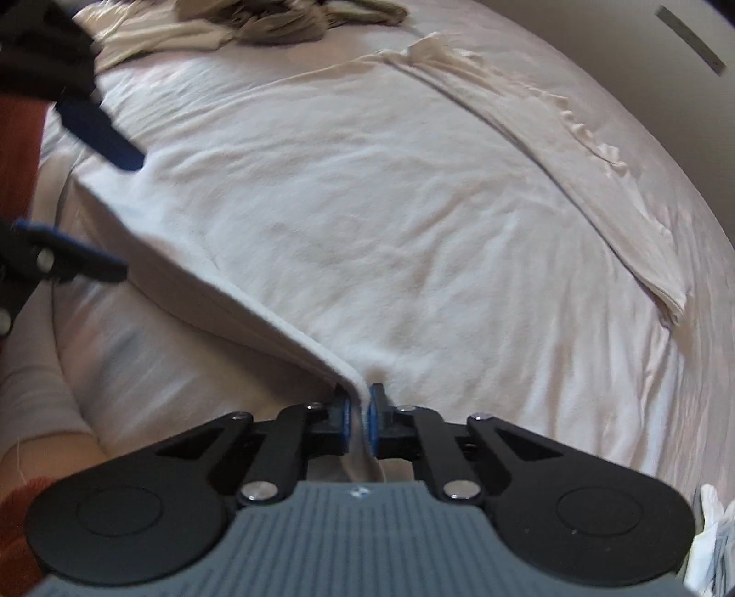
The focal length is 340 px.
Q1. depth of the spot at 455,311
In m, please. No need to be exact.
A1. About 0.20 m from the camera.

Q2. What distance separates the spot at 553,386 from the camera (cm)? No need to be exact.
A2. Roughly 20 cm.

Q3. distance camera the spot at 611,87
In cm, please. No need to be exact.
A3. 112 cm.

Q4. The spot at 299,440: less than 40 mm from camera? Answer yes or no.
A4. no

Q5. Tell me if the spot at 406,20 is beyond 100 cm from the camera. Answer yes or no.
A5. no

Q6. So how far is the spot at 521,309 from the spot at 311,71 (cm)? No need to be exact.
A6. About 30 cm.

